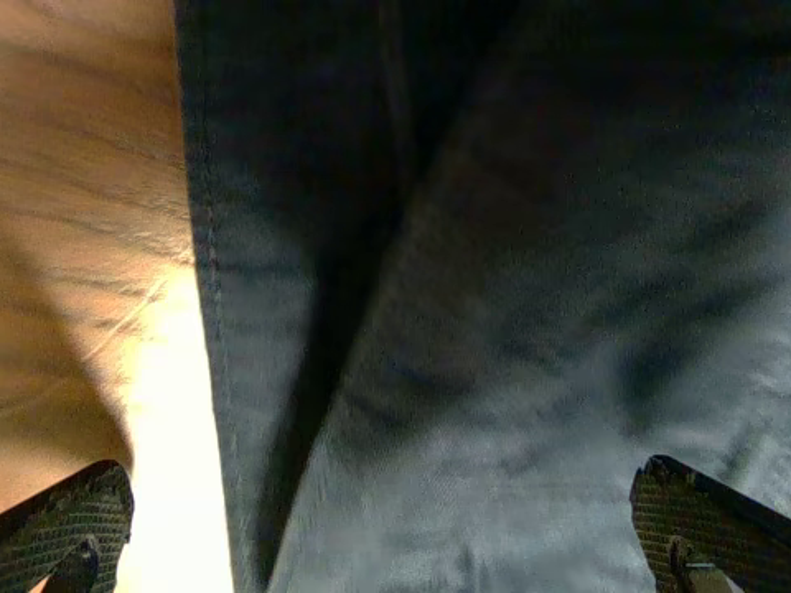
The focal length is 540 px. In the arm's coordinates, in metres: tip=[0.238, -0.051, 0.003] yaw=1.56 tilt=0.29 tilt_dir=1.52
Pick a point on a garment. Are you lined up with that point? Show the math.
Garment: at (549, 203)
Where the gripper would land: (354, 424)
Offset right in the picture ≈ 0.039 m
Offset up in the picture ≈ 0.044 m
Picture right, in the arm's axes = (cos(yaw), sin(yaw)) = (cos(1.56), sin(1.56)) = (0.011, 1.000)
Picture up, in the arm's axes = (-sin(yaw), cos(yaw)) = (-1.000, 0.011)
Move = offset right × picture right + offset up × picture up = 0.039 × (0.011, 1.000) + 0.044 × (-1.000, 0.011) = (-0.044, 0.039) m
Goal = tip + move = (0.238, -0.051) + (-0.044, 0.039) = (0.194, -0.012) m
Distance to move = √((-0.044)² + 0.039²) = 0.059 m
Lined up (within 0.02 m)? 0.059 ≥ 0.02, so no
